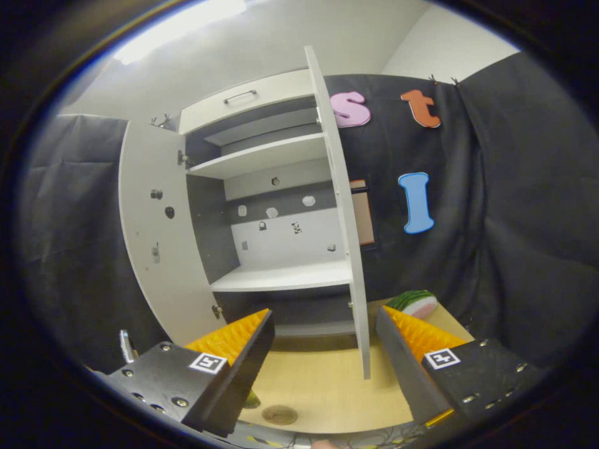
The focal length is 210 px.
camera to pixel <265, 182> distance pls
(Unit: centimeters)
Close to 85.4 cm.
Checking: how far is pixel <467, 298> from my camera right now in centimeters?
Depth: 82.9 cm.
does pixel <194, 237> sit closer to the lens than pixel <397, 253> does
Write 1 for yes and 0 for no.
1
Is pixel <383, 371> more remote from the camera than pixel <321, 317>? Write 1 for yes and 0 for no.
0
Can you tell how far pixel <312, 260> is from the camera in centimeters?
Roughly 84.6 cm from the viewpoint.
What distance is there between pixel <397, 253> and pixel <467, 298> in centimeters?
It's about 66.6 cm.
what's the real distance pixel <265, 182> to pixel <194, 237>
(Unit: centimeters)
They're about 40.9 cm apart.
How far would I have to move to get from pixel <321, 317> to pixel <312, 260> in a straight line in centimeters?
My estimate is 28.0 cm.
